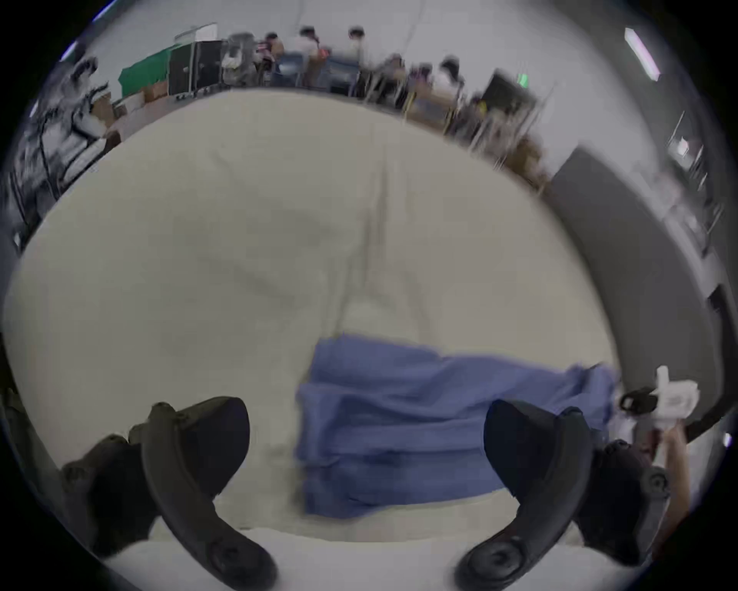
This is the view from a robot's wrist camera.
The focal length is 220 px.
Range to point 389,145 (inches)? 20.2 in
What's the depth to point 260,219 (inches)? 9.7 in
Need depth of point 293,345 from the camera. (Unit: inches) 7.5 in
